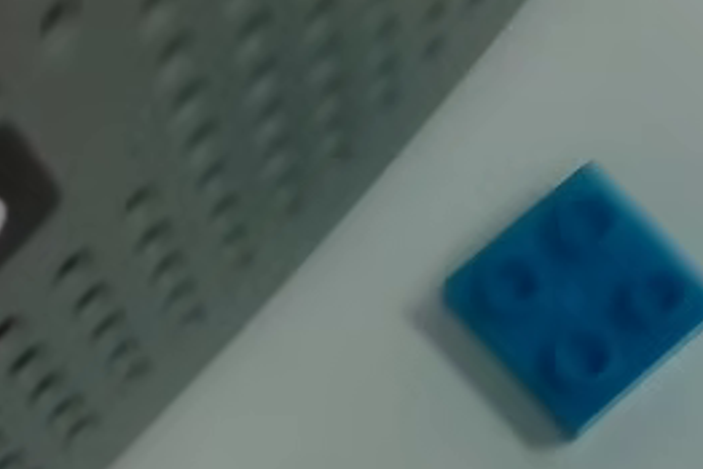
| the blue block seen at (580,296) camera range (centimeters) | 24.8 |
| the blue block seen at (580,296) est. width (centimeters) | 3.2 |
